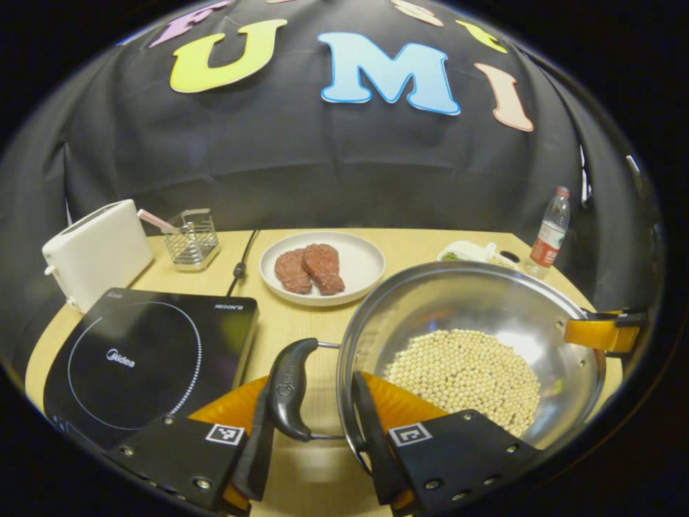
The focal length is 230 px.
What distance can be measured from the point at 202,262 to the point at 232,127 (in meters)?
0.39

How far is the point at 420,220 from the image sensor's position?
0.64 m

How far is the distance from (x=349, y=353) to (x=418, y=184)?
1.871 ft

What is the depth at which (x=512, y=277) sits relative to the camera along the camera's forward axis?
0.774 ft

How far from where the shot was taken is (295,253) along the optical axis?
0.43 metres

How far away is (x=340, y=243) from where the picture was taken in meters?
0.48

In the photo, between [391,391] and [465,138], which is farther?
[465,138]

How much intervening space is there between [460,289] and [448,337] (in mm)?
66

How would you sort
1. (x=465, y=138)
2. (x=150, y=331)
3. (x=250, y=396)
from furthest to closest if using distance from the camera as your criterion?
(x=465, y=138) → (x=150, y=331) → (x=250, y=396)

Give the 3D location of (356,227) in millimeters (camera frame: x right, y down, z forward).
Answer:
(34, -97, 636)

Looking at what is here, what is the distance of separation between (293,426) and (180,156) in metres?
0.68

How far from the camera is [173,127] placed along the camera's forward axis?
387mm

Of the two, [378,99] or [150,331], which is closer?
[150,331]

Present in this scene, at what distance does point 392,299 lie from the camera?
0.21 meters

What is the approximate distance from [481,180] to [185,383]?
822 millimetres

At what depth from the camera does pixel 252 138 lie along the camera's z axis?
463 mm

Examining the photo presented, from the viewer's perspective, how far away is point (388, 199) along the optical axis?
0.60 metres

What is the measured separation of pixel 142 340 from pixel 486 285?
0.42m

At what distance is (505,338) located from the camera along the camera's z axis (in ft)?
0.74

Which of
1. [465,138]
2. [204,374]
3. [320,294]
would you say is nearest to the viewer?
[204,374]

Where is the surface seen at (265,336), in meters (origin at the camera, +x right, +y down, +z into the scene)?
(-0.102, 0.117, 0.274)

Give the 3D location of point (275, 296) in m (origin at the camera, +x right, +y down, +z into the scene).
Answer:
(-0.110, 0.068, 0.349)

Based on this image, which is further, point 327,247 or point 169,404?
point 327,247
